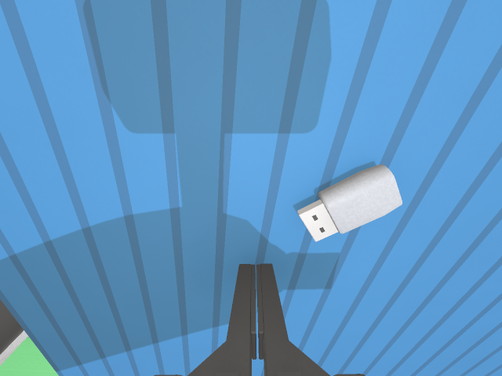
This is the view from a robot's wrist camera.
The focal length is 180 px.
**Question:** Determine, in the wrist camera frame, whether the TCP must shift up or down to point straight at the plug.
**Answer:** Up.

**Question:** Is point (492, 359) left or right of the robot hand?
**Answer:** Right.

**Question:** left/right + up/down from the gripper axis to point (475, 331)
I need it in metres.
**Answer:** Right by 0.127 meters; down by 0.051 meters.

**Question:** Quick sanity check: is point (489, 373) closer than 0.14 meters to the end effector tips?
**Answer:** Nope.

